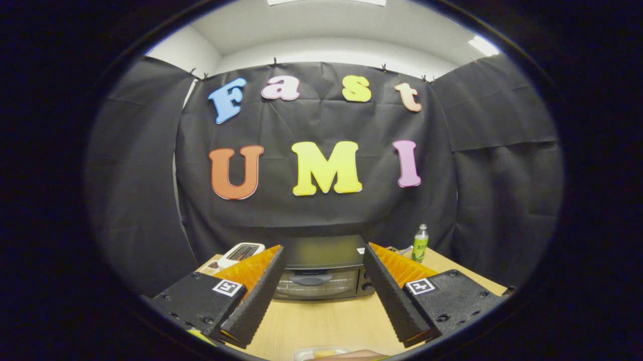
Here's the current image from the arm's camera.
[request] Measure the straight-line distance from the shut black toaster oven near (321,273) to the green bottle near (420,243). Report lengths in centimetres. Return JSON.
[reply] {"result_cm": 42.9}
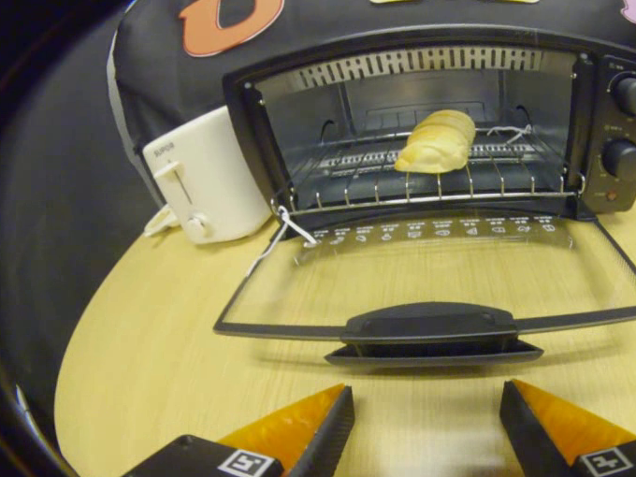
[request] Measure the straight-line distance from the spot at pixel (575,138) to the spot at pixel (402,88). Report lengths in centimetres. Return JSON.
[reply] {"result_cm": 26.6}
